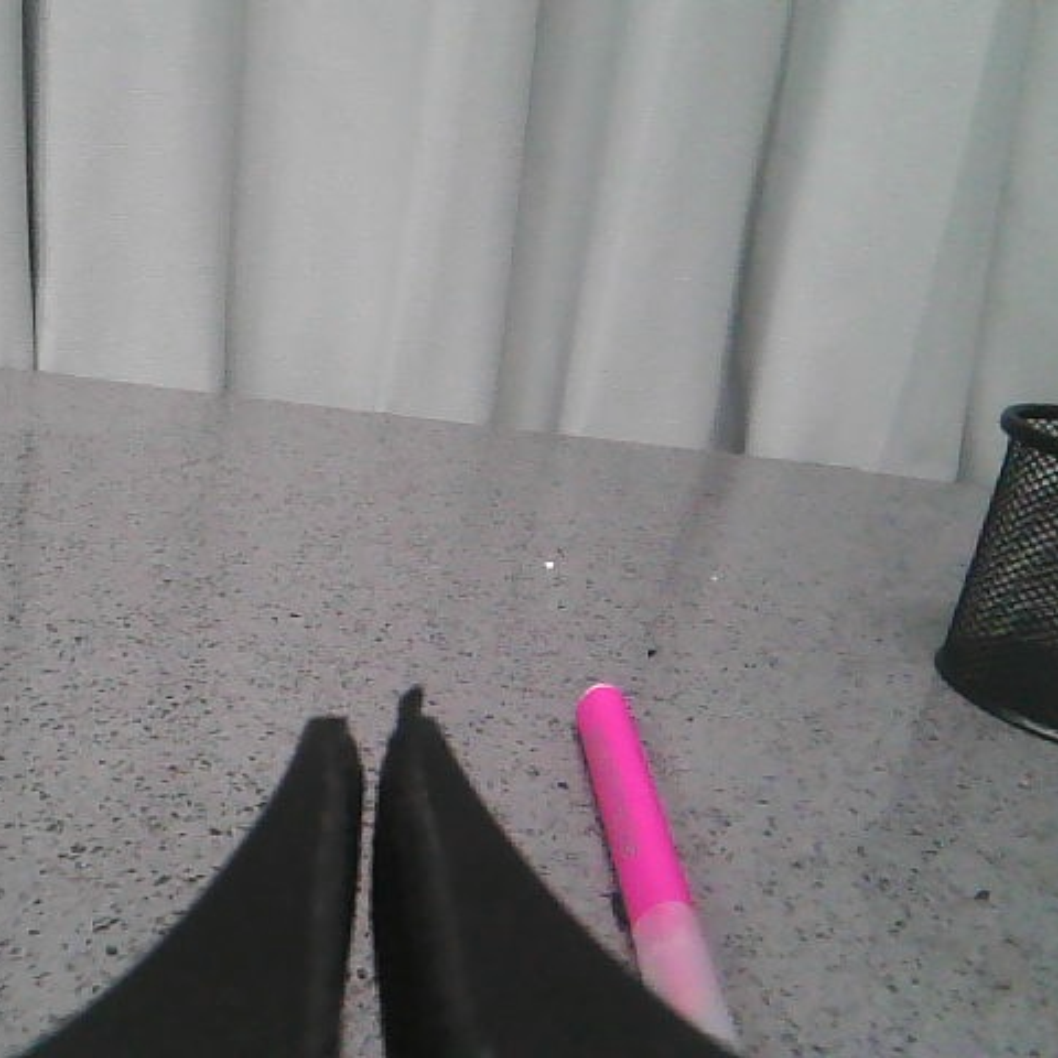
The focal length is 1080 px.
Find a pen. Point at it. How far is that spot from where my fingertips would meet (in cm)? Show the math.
Where the fingertips would meet: pixel (372, 794), depth: about 11.6 cm
Pen: pixel (671, 948), depth: about 23.0 cm
Forward = object depth - fingertip depth = 23.0 - 11.6 = 11.4 cm
Right of the fingertips: about 6.2 cm
Down from the fingertips: about 6.4 cm
Straight-line distance = sqrt(forward^2 + right^2 + down^2) = sqrt(11.4^2 + 6.2^2 + 6.4^2) = 14.5 cm
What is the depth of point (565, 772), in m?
0.307
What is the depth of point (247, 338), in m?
0.646
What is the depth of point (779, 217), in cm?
62.2
